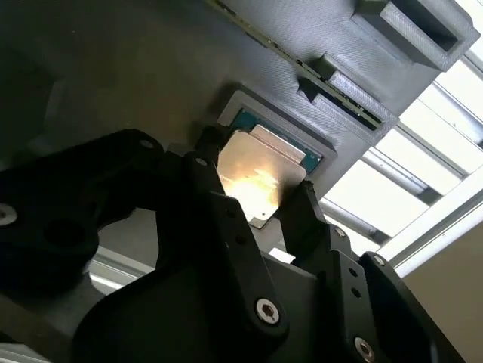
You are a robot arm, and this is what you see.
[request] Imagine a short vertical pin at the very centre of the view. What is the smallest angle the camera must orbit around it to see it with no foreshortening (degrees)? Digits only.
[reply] 57
